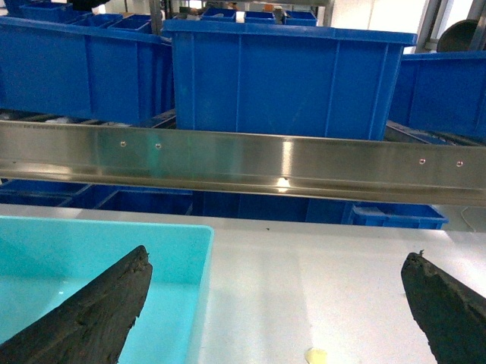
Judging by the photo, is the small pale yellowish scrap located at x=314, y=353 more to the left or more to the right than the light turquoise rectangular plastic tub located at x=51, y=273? right
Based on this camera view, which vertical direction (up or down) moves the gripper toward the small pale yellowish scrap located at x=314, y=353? down
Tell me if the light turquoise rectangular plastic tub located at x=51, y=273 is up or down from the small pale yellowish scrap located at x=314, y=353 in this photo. up
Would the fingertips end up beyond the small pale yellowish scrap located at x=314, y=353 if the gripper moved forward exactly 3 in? Nope.
